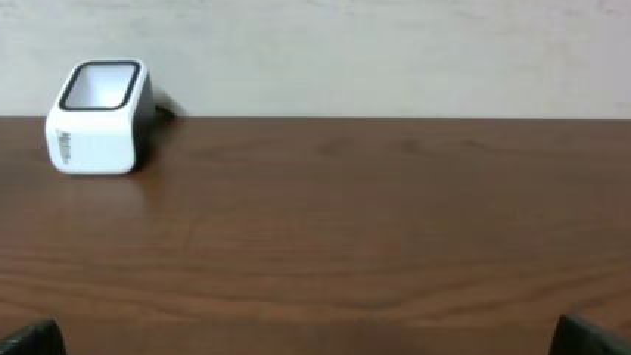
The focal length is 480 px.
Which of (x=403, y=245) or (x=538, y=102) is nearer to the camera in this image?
(x=403, y=245)

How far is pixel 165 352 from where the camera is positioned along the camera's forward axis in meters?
0.294

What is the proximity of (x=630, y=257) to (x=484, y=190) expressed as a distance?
0.132 meters

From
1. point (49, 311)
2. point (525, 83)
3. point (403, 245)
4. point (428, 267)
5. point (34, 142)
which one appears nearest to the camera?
point (49, 311)

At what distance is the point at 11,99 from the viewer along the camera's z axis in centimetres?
61.0

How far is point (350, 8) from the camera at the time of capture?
55.6 cm

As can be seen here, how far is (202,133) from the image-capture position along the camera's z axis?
579mm

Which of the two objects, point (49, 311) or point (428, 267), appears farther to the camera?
point (428, 267)

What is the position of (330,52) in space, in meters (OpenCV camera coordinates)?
(0.018, -0.151, 0.581)

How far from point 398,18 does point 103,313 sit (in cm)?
44.0

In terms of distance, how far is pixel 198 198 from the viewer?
0.454 m

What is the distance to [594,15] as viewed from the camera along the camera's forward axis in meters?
0.560

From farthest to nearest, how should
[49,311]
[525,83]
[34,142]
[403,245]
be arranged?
[525,83]
[34,142]
[403,245]
[49,311]

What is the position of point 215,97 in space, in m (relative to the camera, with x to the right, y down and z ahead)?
(-0.127, -0.101, 0.610)

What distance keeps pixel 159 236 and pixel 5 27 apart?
0.375 m

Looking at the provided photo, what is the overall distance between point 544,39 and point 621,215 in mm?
244

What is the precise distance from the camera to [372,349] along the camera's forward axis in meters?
0.299

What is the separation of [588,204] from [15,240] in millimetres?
509

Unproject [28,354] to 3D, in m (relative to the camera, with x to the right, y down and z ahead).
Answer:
(-0.049, 0.030, 0.079)

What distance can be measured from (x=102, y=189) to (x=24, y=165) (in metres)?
0.117

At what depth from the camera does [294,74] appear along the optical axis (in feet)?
1.950

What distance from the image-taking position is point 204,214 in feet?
1.407

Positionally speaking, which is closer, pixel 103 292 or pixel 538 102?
pixel 103 292
